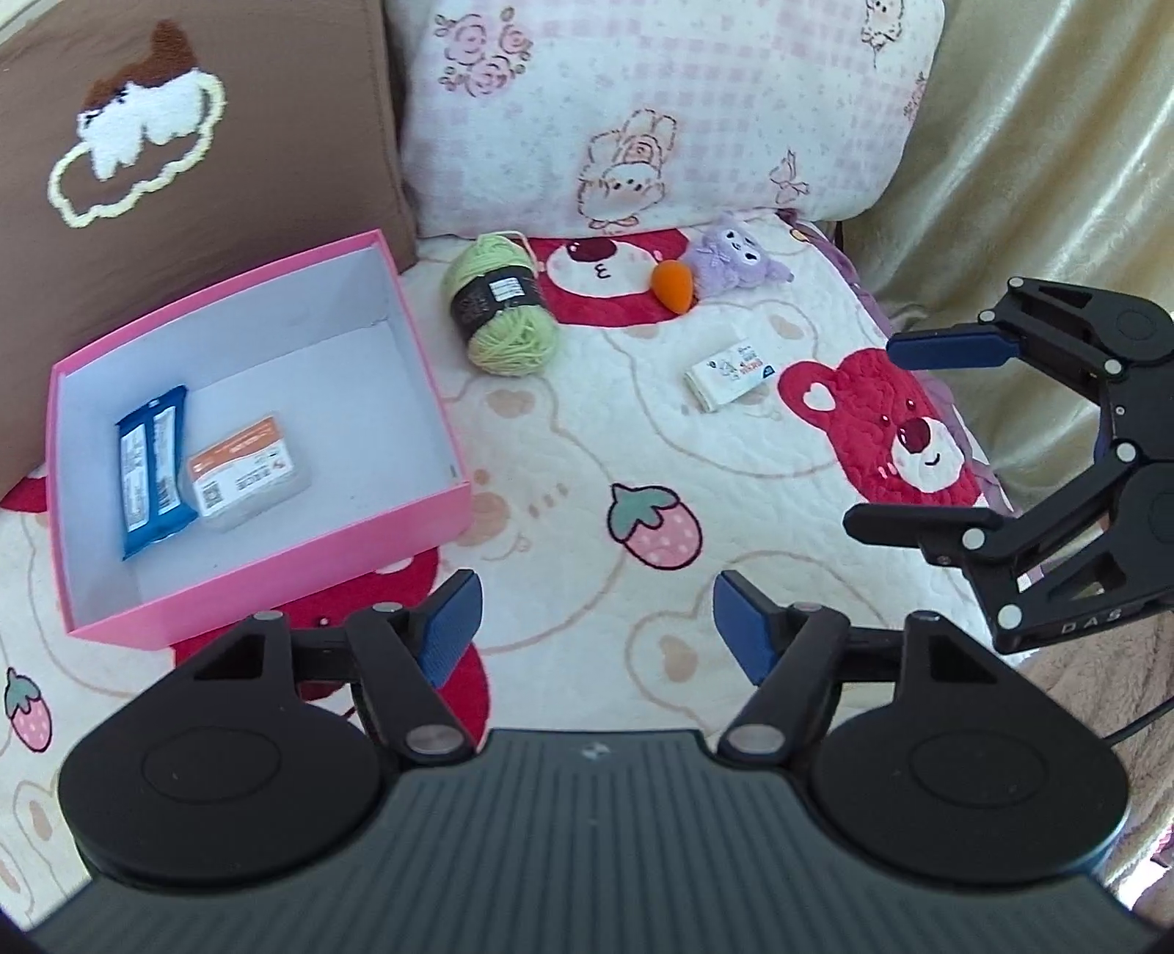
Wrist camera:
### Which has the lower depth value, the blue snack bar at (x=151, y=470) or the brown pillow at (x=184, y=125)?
the brown pillow

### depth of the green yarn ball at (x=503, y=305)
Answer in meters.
about 0.391 meters

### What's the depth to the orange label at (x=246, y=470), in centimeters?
about 33.6 centimeters

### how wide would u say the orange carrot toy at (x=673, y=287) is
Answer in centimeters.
about 5.3 centimeters

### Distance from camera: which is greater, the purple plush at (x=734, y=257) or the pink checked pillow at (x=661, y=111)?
the purple plush

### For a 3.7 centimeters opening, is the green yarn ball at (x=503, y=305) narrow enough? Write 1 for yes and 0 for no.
0

